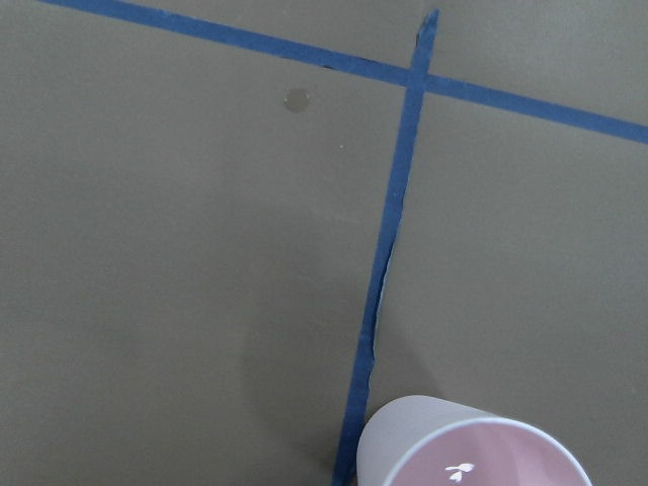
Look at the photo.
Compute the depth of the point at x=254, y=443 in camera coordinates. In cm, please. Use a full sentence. From where the picture was taken, the point at x=254, y=443 is about 22 centimeters away.
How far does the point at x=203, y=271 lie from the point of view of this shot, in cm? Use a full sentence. The z-distance from the camera to the point at x=203, y=271 is 23 centimeters.
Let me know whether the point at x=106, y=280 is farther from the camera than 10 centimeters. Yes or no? yes
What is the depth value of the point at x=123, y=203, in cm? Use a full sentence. From where the picture was taken, the point at x=123, y=203 is about 23 centimeters away.
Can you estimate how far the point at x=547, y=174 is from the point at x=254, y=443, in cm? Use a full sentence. The actual distance between the point at x=254, y=443 and the point at x=547, y=174 is close to 20 centimeters.
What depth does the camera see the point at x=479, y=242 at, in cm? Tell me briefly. The depth of the point at x=479, y=242 is 24 centimeters.
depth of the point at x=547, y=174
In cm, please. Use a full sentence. The point at x=547, y=174 appears at a camera distance of 25 centimeters.
